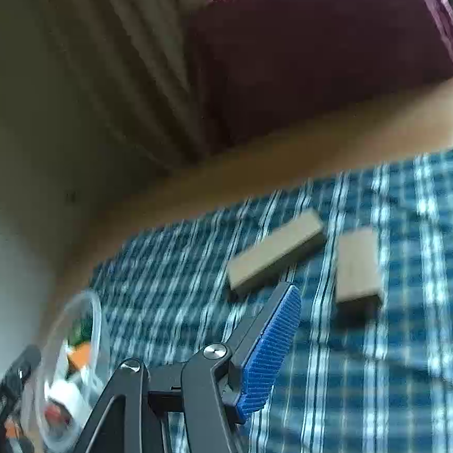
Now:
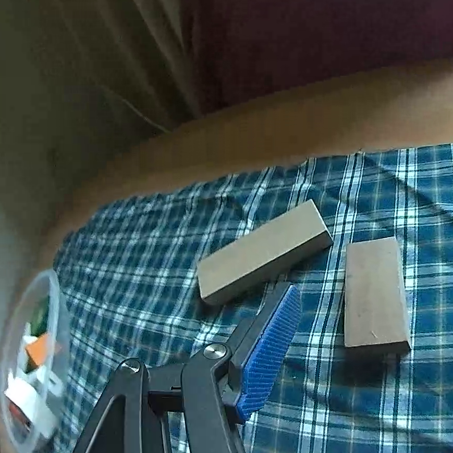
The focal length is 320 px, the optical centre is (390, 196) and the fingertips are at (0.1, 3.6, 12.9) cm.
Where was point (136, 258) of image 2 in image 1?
[170, 272]
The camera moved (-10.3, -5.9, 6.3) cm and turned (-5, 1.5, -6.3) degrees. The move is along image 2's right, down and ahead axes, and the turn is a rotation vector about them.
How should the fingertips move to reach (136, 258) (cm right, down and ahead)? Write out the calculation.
In image 1: (170, 272)
Lens distortion: too large to triangulate
Estimated depth: about 23.3 cm
Right of the camera: about -24.6 cm
Down from the camera: about 6.0 cm
From the fingertips = (right, down, depth) - fingertips = (-24.6, 6.0, 23.3) - (0.1, 3.6, 12.9) = (-24.7, 2.4, 10.4) cm
If I closed now, would that point be between the fingertips? no
